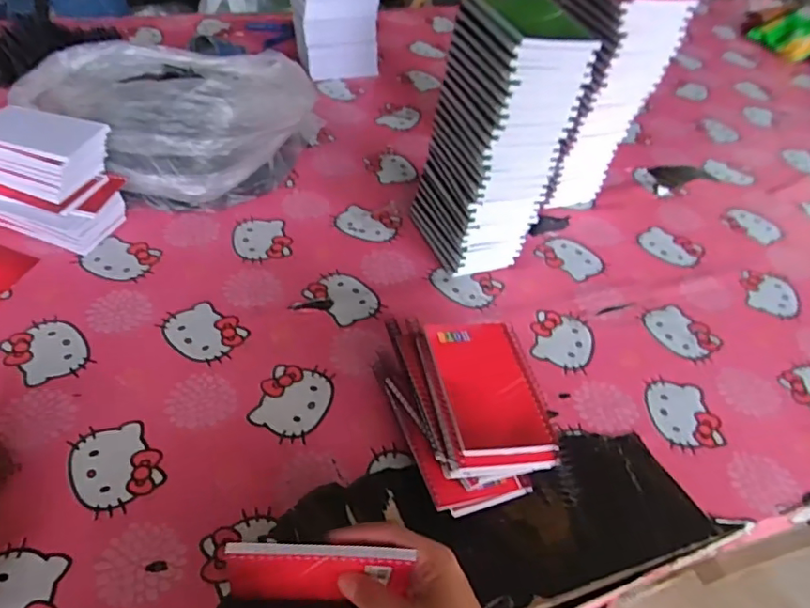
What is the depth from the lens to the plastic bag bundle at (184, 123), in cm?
78.7
